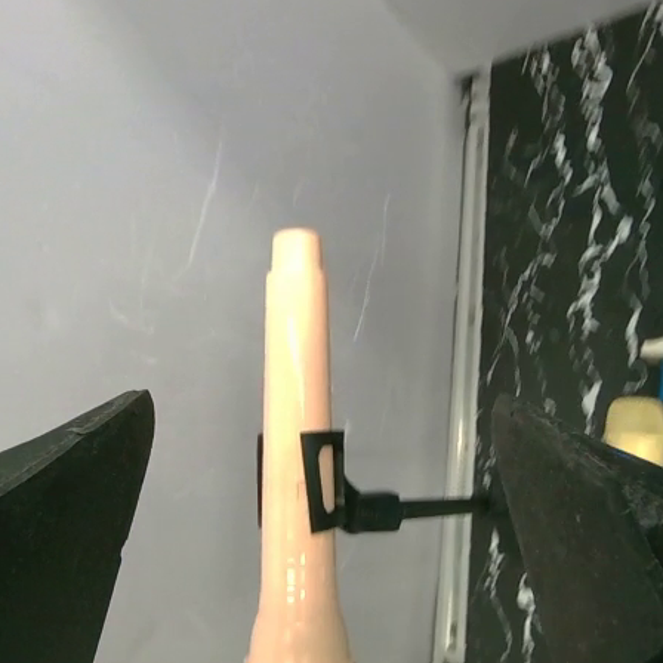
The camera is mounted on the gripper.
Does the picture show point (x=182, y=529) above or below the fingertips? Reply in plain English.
In the picture, point (x=182, y=529) is below the fingertips.

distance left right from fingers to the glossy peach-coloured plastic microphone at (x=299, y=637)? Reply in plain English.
The left/right displacement of the glossy peach-coloured plastic microphone at (x=299, y=637) relative to the tool tip is 1.1 cm left.

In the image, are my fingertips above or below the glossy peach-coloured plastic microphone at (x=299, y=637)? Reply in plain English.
In the image, the fingertips are above the glossy peach-coloured plastic microphone at (x=299, y=637).

